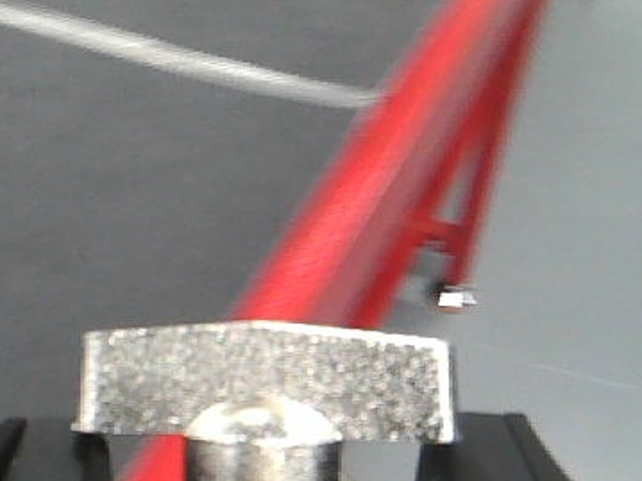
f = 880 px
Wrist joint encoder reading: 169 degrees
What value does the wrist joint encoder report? 169 degrees
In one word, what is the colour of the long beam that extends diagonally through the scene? Red
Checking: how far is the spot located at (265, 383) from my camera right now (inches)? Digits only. 4.4
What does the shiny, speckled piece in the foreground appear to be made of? It appears to be made of metal.
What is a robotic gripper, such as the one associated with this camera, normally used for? Grasping and holding objects
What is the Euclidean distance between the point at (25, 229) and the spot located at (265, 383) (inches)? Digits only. 17.7
